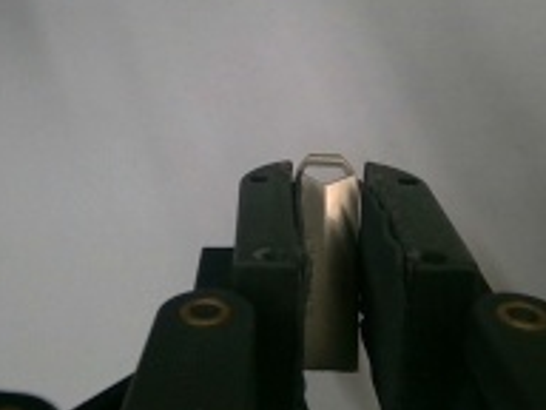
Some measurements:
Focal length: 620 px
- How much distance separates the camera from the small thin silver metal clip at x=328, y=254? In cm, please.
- About 9.0 cm
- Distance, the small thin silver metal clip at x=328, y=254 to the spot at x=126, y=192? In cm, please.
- About 6.6 cm
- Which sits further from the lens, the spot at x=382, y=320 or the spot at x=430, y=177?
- The spot at x=430, y=177
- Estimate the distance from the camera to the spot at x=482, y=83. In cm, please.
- About 14.3 cm
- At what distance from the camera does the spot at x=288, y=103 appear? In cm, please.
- About 14.5 cm
